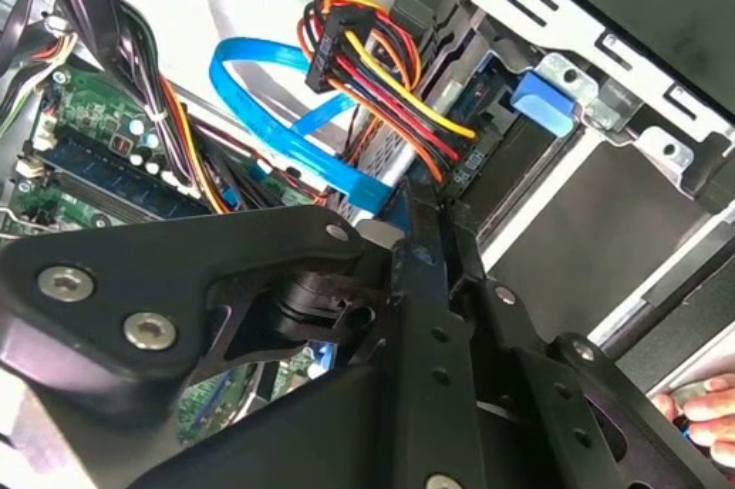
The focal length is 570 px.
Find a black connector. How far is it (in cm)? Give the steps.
Pixel: (357, 20)
Edge pixels: (316, 92), (357, 8)
Span in pixels = √((357 - 316)² + (92 - 8)²) = 93 px
Actual span ≈ 2.5 cm
Depth = focal length × actual span / span in pixels = 570 × 2.5 / 93 = 15.3 cm
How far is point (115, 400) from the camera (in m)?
0.068
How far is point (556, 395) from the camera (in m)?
0.095
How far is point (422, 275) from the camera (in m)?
0.115
